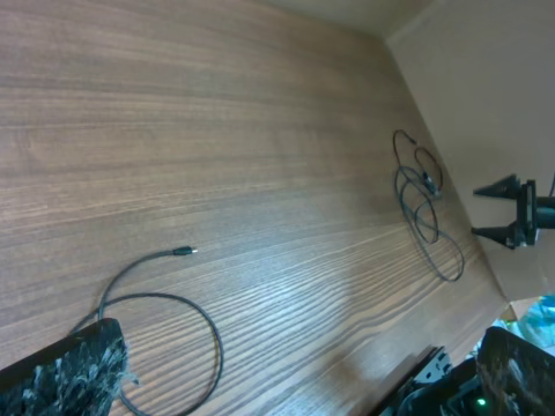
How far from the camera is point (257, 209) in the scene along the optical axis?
537 mm

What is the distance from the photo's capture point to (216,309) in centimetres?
44.4

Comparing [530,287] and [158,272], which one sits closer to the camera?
[158,272]

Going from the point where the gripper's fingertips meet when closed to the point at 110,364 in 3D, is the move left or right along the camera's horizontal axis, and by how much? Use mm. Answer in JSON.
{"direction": "left", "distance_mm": 46}

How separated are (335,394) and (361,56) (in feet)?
2.528

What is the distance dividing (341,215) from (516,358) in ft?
1.877

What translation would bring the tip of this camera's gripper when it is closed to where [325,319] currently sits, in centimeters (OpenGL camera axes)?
(6.3, -12.7, -44.1)

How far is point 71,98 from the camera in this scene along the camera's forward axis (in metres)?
0.437

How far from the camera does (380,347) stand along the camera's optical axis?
583 mm

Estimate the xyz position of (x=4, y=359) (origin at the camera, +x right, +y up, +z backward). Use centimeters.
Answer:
(-22.1, -12.3, -31.9)

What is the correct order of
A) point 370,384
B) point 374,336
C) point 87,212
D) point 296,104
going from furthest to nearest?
point 296,104 > point 374,336 > point 370,384 > point 87,212

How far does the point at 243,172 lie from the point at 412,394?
405 millimetres

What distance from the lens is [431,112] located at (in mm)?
996

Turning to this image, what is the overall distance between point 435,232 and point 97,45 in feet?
2.354

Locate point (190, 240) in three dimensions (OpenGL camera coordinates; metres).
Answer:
(-0.103, -0.039, -0.457)

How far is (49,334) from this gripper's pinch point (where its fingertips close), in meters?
0.331

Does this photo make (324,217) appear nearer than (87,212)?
No

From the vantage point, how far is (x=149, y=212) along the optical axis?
0.440 metres

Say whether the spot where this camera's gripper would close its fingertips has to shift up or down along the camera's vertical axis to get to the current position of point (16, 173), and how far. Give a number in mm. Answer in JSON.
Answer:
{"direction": "up", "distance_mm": 67}

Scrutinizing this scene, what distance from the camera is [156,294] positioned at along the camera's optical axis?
40.9cm

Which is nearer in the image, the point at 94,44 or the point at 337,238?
the point at 94,44

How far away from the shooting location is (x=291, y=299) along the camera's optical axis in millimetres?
514

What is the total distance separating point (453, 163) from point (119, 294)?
2.893ft

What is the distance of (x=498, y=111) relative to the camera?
0.872 metres

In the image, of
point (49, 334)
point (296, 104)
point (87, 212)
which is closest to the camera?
point (49, 334)

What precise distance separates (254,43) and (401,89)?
0.494 m

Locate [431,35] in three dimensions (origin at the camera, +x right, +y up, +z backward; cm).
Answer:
(41.5, 46.5, -97.3)
